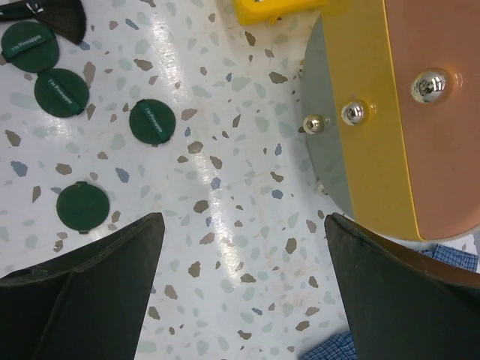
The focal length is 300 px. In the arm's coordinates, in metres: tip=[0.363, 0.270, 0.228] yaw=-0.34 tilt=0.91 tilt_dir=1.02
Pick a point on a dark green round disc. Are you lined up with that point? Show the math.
Dark green round disc: pixel (152, 119)
Going straight down, the gripper lands at: (197, 199)
Offset right in the image: about -0.052 m
Offset up in the image: about 0.091 m
Image right, in the arm's axes = (cos(yaw), sin(yaw)) = (cos(-0.34), sin(-0.34)) = (0.943, -0.333)
Image up, in the arm's axes = (-sin(yaw), cos(yaw)) = (0.333, 0.943)
Move = offset right * image right + offset up * image up = -0.052 * (0.943, -0.333) + 0.091 * (0.333, 0.943) = (-0.019, 0.103) m
Goal = tip + move = (0.363, 0.270) + (-0.019, 0.103) = (0.344, 0.373) m
Distance to move = sqrt((-0.019)^2 + 0.103^2) = 0.105 m
Lined up (within 0.02 m)? 0.105 >= 0.02, so no
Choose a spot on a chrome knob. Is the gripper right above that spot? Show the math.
Chrome knob: pixel (429, 85)
Going straight down, the gripper lands at: (197, 199)
Offset right in the image: about 0.117 m
Offset up in the image: about 0.079 m
Image right, in the arm's axes = (cos(yaw), sin(yaw)) = (cos(-0.34), sin(-0.34)) = (0.943, -0.333)
Image up, in the arm's axes = (-sin(yaw), cos(yaw)) = (0.333, 0.943)
Move = offset right * image right + offset up * image up = 0.117 * (0.943, -0.333) + 0.079 * (0.333, 0.943) = (0.137, 0.036) m
Goal = tip + move = (0.363, 0.270) + (0.137, 0.036) = (0.500, 0.306) m
Distance to move = sqrt(0.137^2 + 0.036^2) = 0.142 m
Lined up (within 0.02 m)? 0.142 >= 0.02, so no
